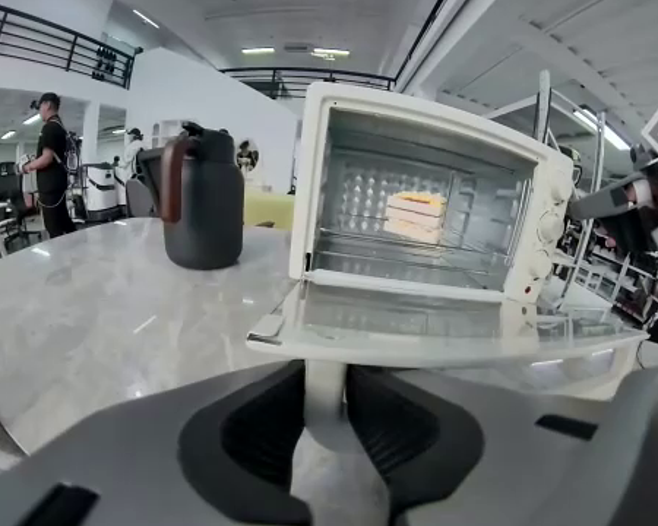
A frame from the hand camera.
1. Camera-to-surface at (203, 320) range?
[1] 14 cm
[2] 21 cm
2
2. I want to know how far the surface at (423, 69) is from the surface at (278, 233).
[1] 299 cm
[2] 1175 cm
[3] 593 cm
1
3. Tell me the distance from the viewpoint to the surface at (152, 138).
[1] 305 cm
[2] 157 cm
1
